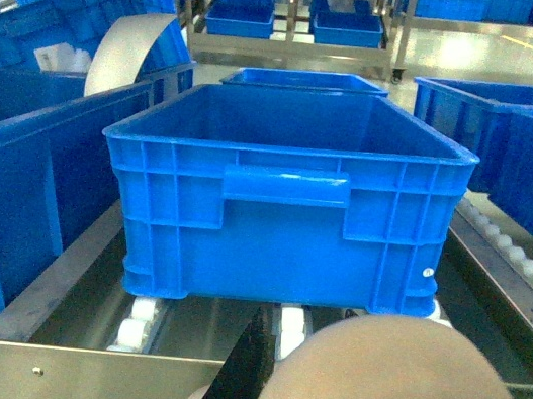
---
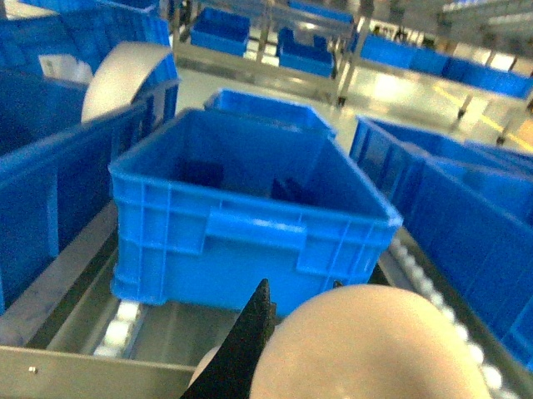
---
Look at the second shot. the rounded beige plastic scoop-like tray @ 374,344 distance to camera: 76 millimeters
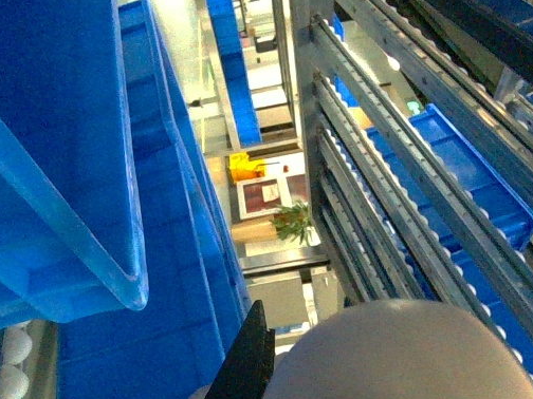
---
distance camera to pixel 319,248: 1375 millimeters
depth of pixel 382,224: 928 millimeters
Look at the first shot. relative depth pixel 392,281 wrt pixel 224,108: -375 millimeters
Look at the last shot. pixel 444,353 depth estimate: 63 millimeters
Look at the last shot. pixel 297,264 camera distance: 1353 millimeters
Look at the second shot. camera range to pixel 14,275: 352 millimeters
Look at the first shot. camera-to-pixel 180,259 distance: 384 millimeters
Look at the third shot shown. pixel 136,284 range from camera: 172 millimeters
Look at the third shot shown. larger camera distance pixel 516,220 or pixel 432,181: pixel 516,220
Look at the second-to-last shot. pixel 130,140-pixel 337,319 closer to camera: pixel 337,319
